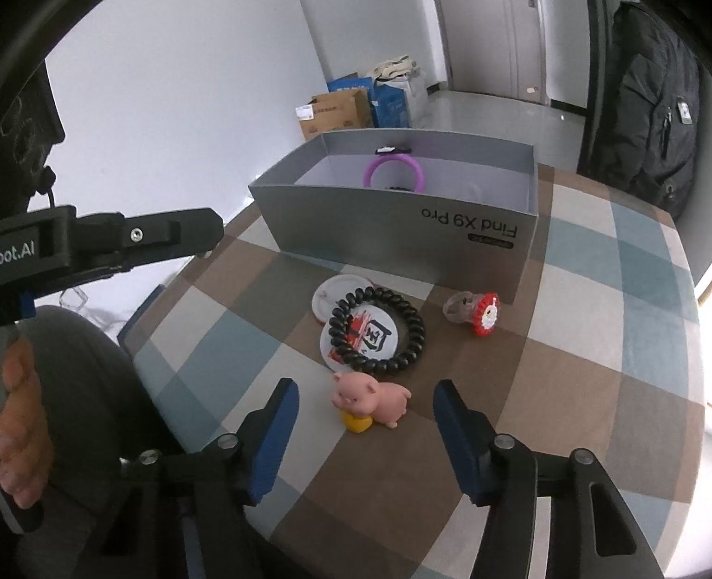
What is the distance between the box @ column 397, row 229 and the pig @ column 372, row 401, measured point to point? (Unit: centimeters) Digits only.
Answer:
9
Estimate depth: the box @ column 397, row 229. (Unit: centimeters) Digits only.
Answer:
15
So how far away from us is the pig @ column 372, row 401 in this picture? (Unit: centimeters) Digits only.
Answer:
11
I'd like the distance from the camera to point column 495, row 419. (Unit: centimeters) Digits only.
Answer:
11
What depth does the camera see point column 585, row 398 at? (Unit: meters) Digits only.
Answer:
0.10
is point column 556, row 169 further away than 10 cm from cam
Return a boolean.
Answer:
True
